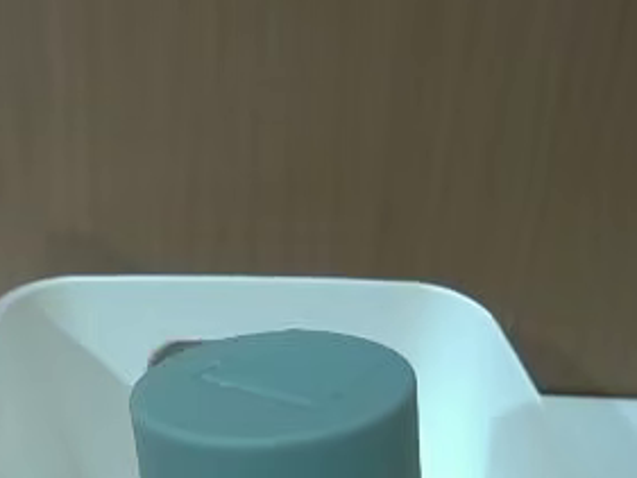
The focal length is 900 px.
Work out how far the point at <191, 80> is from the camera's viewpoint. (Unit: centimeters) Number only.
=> 42.3
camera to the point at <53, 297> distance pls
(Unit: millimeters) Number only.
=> 350
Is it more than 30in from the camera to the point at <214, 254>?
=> no
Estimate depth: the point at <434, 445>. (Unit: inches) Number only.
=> 15.4
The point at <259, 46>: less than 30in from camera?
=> yes
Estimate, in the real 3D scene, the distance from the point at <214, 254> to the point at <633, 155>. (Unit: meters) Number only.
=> 0.215
